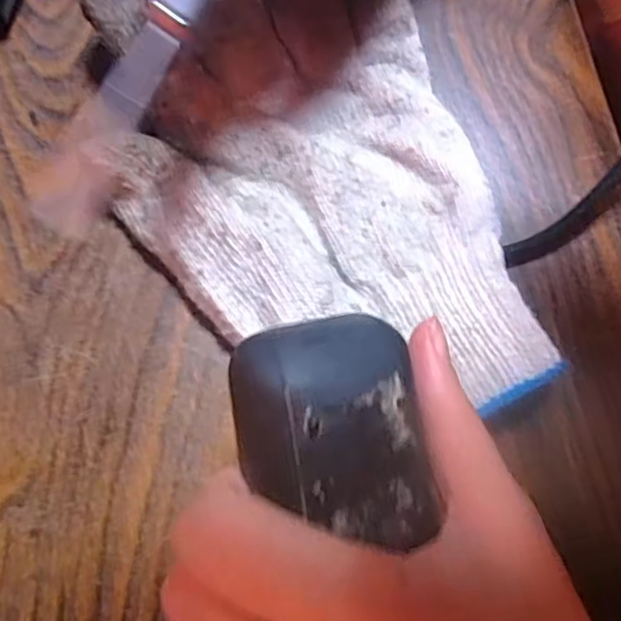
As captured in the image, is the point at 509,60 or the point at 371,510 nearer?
the point at 371,510

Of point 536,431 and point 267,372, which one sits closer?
point 267,372

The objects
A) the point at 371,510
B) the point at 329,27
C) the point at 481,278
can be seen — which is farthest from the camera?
the point at 329,27

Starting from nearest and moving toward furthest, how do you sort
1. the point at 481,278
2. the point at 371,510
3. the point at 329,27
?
the point at 371,510
the point at 481,278
the point at 329,27

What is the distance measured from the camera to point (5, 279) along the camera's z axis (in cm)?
22.4

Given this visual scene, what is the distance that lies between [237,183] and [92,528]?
4.55 inches

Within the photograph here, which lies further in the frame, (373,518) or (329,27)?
(329,27)

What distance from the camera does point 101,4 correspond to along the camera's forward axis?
211 mm

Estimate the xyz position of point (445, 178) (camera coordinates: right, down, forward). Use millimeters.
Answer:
(45, -45, 218)

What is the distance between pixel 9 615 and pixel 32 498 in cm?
3.1

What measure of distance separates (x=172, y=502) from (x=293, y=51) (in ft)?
0.515

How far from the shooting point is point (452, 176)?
0.217 metres

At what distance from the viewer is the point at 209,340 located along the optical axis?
22.1cm

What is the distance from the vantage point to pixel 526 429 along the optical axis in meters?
0.215

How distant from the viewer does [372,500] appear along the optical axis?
0.152m

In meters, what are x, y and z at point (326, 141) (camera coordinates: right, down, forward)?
(0.006, -0.061, 0.230)

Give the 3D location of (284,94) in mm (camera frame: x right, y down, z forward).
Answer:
(-9, -78, 230)

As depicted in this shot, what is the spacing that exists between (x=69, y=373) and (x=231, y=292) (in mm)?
59

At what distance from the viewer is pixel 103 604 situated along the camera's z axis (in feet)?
0.663

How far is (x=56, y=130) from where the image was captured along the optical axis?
0.237 metres

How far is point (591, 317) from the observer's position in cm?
22.6

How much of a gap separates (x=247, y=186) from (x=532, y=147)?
108 millimetres

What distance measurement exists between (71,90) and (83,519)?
14.9cm
